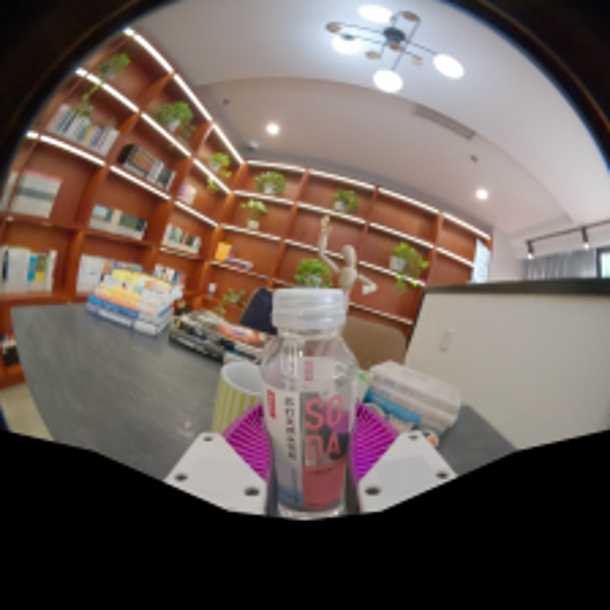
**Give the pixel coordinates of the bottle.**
[309, 368]

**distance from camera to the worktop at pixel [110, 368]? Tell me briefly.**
That's 27 cm.

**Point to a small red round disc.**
I don't see any small red round disc in this image.

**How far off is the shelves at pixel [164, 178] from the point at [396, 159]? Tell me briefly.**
Best guess: 215 cm.

